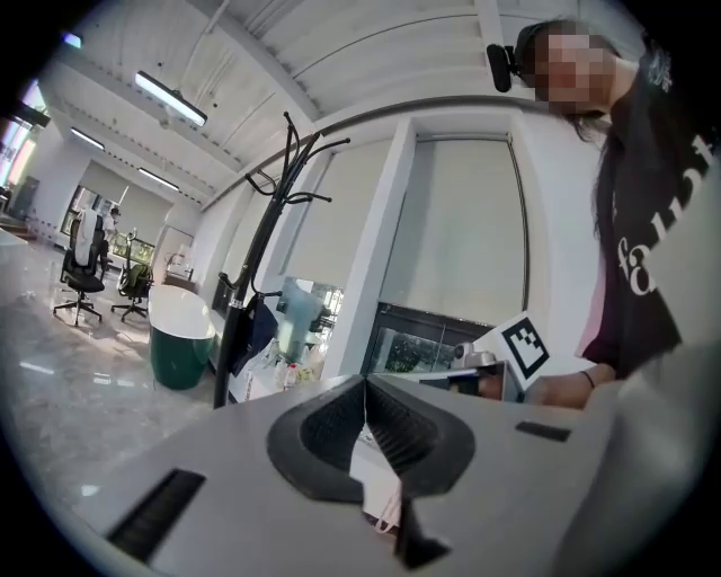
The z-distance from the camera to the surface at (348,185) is 128.8 centimeters.
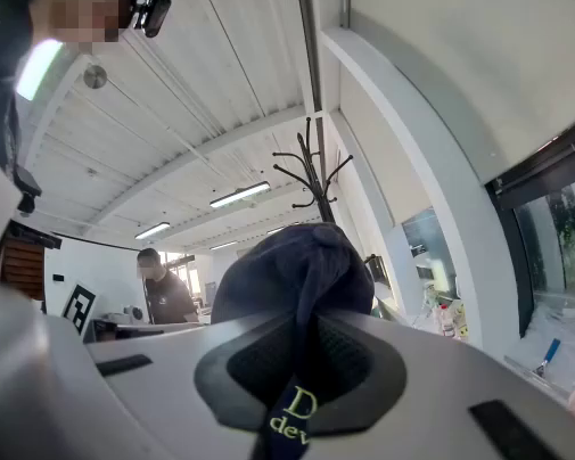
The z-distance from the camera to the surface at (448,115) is 46.0 centimeters.
